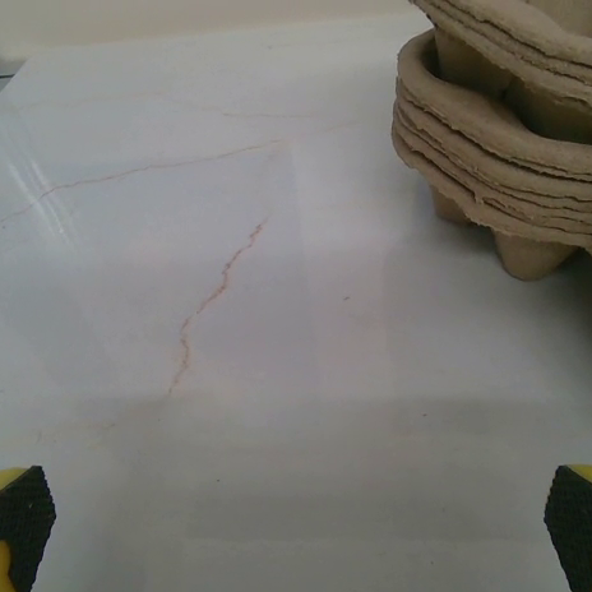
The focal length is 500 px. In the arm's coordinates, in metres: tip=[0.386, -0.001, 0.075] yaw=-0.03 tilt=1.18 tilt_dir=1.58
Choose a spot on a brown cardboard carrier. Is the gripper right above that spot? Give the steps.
Brown cardboard carrier: at (550, 197)
Where the gripper would land: (313, 574)
Gap right in the picture ≈ 0.074 m
Gap up in the picture ≈ 0.081 m
Picture right, in the arm's axes = (cos(yaw), sin(yaw)) = (cos(-0.03), sin(-0.03)) = (1.000, -0.030)
Picture up, in the arm's axes = (-sin(yaw), cos(yaw)) = (0.030, 1.000)
Move = gap right · picture right + gap up · picture up = 0.074 · (1.000, -0.030) + 0.081 · (0.030, 1.000) = (0.076, 0.079) m
Target = tip + move = (0.386, -0.001) + (0.076, 0.079) = (0.462, 0.078) m
Length of the move = √(0.076² + 0.079²) = 0.110 m
Lined up (within 0.02 m)? 0.110 ≥ 0.02, so no
